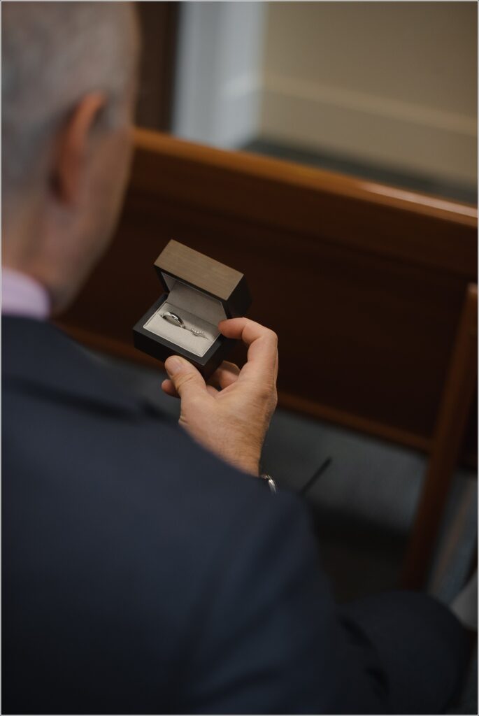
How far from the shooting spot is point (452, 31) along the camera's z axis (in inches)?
101

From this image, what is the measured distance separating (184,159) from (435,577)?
2.54ft

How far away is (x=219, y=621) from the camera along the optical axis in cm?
44

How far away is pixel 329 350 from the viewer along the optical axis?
1293 mm

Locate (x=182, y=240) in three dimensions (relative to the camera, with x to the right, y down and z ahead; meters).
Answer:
(-0.06, -0.12, 0.78)

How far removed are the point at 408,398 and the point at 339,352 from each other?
0.15m

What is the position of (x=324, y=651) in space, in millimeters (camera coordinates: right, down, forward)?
(56, 192, 518)

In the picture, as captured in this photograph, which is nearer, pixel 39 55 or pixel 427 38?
pixel 39 55

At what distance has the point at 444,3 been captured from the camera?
2535mm

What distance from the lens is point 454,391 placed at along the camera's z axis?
121cm

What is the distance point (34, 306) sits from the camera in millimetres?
500

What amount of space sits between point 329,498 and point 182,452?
2.91 ft

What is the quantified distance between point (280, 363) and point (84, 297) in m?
0.66

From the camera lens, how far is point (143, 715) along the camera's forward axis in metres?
0.48

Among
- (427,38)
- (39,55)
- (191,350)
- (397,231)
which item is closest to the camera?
(39,55)

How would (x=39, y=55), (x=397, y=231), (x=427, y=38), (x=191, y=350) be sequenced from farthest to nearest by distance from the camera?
(x=427, y=38), (x=397, y=231), (x=191, y=350), (x=39, y=55)

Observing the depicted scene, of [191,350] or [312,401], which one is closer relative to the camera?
[191,350]

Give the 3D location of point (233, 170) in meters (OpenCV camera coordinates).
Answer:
(-0.01, -0.29, 1.23)

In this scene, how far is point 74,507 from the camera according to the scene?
437mm

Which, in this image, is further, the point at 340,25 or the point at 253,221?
the point at 340,25

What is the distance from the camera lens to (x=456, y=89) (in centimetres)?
268

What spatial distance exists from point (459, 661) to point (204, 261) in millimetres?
592

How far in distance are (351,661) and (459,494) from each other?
2.41 ft
